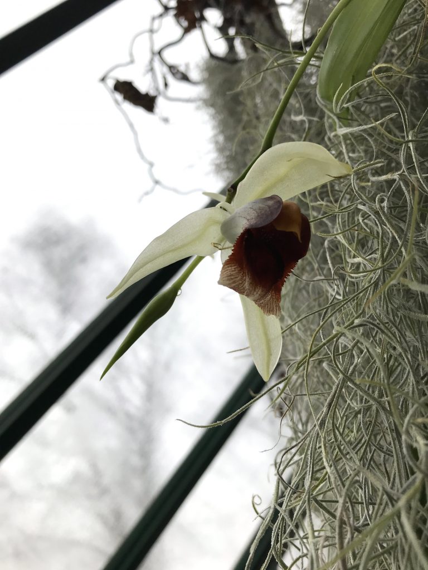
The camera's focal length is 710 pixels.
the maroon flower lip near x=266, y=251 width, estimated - 20 mm
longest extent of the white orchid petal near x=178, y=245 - 41 mm
